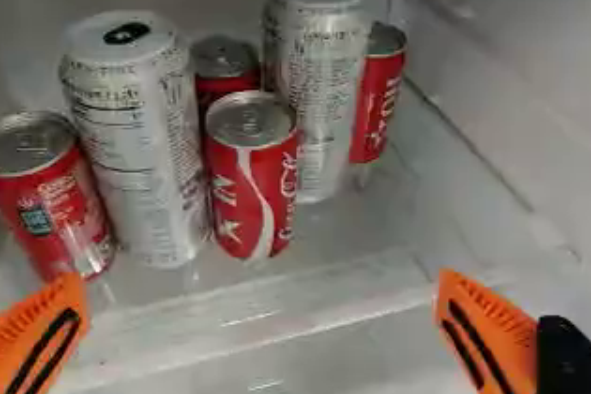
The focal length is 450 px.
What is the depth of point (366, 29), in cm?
26.0
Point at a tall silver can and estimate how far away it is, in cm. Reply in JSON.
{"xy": [124, 64], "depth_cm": 20.3}
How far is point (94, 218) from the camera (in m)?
0.272
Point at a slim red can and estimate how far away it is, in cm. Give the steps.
Pixel: (387, 40)
Edges: (365, 163), (391, 26)
Apparent size = √((391 - 365)² + (163 - 26)²) = 139 px
Physical size ≈ 11.0 cm
Distance = focal length · physical size / apparent size = 450 · 11.0 / 139 = 35.6 cm
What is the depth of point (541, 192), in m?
0.328
